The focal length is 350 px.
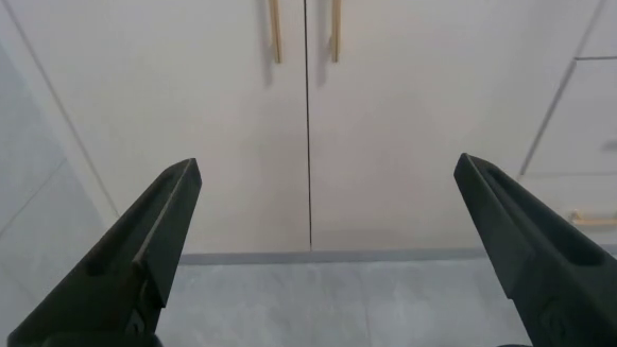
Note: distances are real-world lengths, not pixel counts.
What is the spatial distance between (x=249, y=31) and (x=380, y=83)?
218 mm

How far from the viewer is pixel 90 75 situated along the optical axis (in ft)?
1.73

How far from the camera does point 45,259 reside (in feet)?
1.84

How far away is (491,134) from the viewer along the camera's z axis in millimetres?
621

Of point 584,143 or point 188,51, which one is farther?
point 584,143

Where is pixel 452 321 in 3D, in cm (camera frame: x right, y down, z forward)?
(33.2, 34.0, 77.3)

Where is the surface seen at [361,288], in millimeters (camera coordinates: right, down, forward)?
(130, 282, 832)

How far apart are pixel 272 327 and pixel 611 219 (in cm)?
81.8

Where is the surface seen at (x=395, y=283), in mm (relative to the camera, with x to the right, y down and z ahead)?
(216, 275, 841)

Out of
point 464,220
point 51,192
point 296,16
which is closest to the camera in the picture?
point 296,16

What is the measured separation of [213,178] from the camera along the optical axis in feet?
2.18

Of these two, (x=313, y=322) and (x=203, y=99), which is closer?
(x=203, y=99)

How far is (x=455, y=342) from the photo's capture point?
73.9 cm

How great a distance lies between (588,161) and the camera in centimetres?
67.2

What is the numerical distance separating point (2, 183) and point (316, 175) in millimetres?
502

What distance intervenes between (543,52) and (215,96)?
20.41 inches

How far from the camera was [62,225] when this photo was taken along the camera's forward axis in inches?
23.77

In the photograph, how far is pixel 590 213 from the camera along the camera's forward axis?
2.529 ft

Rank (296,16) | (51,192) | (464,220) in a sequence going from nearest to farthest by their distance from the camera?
1. (296,16)
2. (51,192)
3. (464,220)

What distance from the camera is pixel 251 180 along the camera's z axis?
0.67 meters

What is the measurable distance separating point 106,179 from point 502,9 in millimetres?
734

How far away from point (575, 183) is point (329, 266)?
22.54 inches

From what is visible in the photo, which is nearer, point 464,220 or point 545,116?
point 545,116
